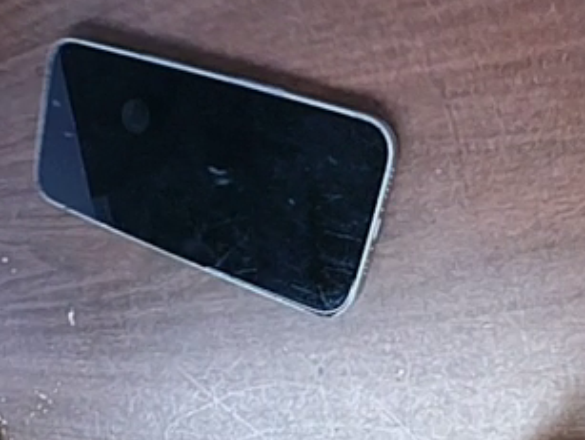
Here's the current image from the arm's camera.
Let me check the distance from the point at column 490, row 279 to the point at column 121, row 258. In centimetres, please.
14.9 centimetres
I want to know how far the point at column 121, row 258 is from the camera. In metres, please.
0.265 metres
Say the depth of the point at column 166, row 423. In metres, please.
0.272 metres
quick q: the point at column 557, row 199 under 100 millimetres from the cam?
nope
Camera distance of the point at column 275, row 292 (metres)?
0.228 metres
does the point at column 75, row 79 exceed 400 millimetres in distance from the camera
nope
